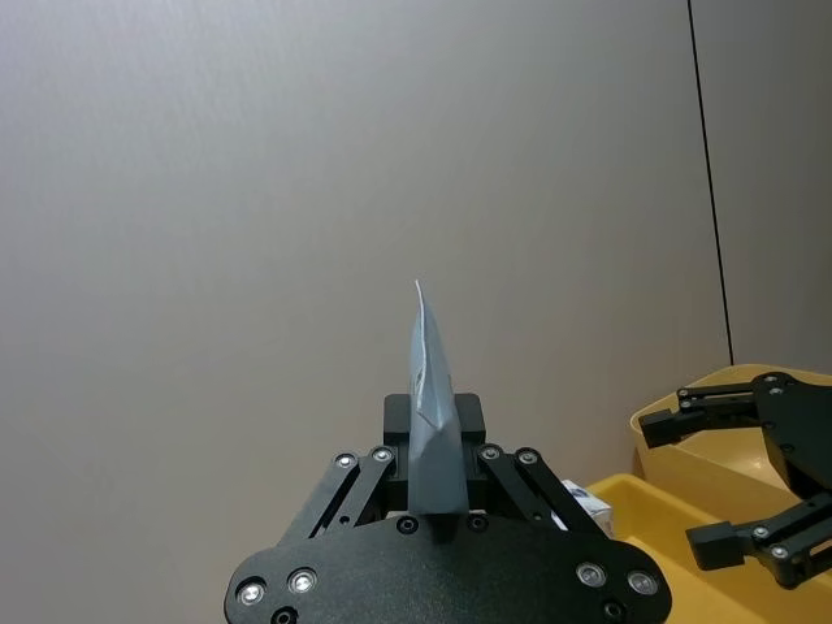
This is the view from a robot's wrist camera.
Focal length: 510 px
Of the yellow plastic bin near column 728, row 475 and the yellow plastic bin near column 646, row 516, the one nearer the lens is the yellow plastic bin near column 728, row 475.
